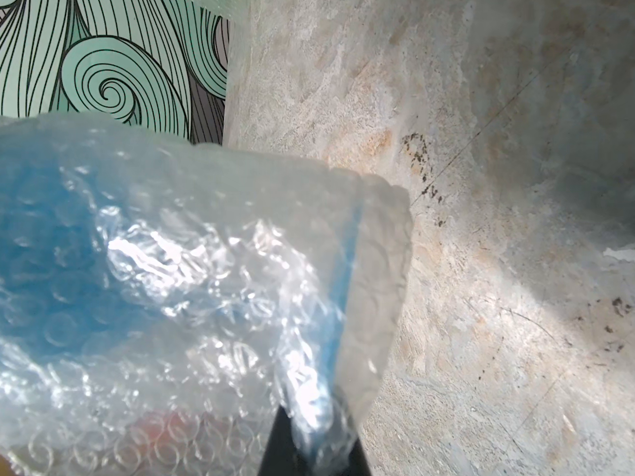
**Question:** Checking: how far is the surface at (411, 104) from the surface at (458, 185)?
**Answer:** 0.056 m

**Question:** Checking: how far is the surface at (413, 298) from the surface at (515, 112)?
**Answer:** 0.108 m

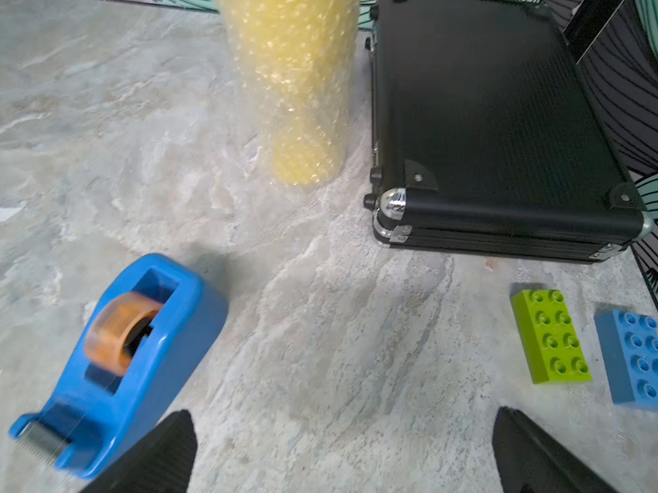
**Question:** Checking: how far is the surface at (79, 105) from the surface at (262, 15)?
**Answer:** 0.261 m

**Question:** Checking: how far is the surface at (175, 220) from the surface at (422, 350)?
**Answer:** 0.226 m

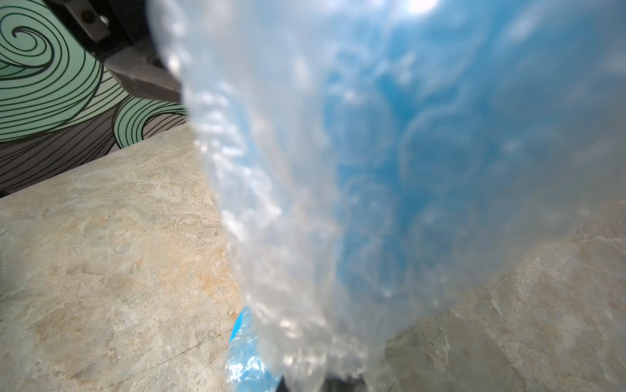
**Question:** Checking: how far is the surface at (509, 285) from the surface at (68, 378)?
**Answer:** 0.447 m

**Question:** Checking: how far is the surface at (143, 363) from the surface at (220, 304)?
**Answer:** 0.076 m

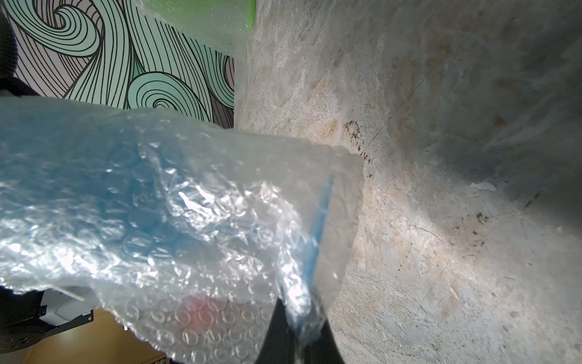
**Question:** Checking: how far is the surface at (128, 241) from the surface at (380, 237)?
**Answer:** 0.170 m

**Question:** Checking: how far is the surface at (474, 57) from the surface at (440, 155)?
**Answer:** 0.052 m

